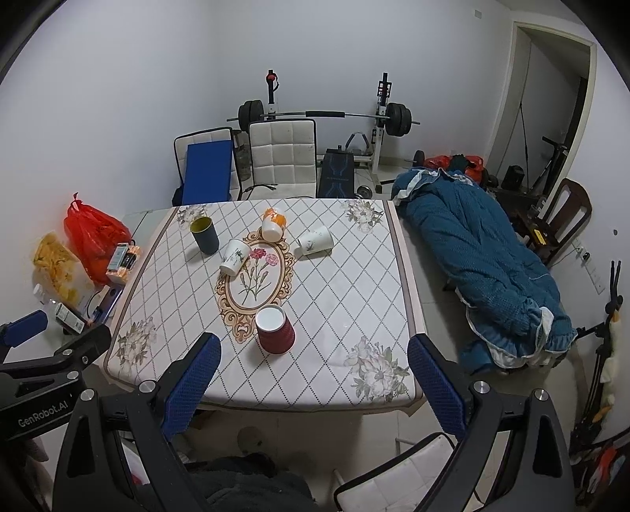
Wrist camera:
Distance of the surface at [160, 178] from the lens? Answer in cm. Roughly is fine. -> Around 115 cm
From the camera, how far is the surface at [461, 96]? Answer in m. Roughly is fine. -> Around 1.70 m
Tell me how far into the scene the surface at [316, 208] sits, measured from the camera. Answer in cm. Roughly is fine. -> Around 85 cm
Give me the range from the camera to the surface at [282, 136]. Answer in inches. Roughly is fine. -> Around 50 in
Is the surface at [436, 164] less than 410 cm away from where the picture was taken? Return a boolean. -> True
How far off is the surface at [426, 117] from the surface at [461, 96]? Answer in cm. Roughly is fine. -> Around 51 cm
